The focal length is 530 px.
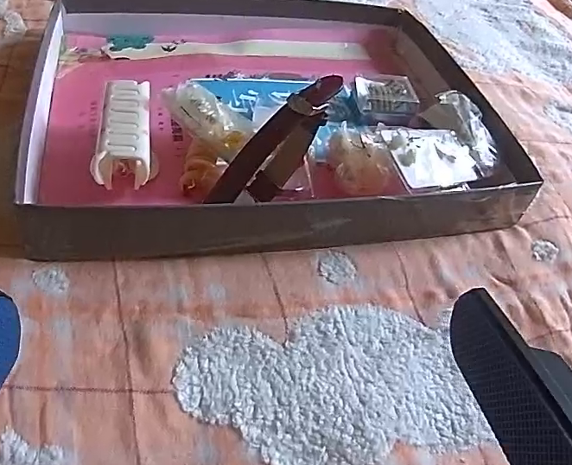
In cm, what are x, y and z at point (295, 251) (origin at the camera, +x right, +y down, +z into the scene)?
(0.5, 1.0, 28.5)

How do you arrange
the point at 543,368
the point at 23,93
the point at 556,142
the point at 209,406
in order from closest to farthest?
the point at 543,368, the point at 209,406, the point at 23,93, the point at 556,142

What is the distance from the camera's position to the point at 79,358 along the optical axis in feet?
0.720

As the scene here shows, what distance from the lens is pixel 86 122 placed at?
31.5 centimetres

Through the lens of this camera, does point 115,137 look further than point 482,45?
No

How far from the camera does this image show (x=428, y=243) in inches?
12.19

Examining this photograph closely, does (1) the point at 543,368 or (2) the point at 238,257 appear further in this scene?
(2) the point at 238,257

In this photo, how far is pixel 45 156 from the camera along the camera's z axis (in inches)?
11.36

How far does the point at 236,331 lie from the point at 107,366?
0.203 ft

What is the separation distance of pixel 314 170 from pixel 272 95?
8.3 centimetres

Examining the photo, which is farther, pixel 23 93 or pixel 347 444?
pixel 23 93

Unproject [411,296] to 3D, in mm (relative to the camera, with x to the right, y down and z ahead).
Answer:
(69, 36, 286)

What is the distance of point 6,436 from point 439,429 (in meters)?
0.192

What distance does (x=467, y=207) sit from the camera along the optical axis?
0.976 ft

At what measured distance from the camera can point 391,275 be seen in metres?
0.289

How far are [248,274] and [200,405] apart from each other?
73 millimetres

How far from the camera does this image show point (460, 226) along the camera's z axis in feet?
1.021

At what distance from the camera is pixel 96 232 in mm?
238

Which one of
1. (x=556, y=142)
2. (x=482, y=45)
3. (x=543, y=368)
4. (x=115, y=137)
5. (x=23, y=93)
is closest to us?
(x=543, y=368)

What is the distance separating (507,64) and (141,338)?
0.437 m

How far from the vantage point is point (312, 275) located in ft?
0.909

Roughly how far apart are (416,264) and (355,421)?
0.102 meters

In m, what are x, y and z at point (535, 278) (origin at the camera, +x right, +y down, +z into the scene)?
(0.156, 0.033, 0.308)
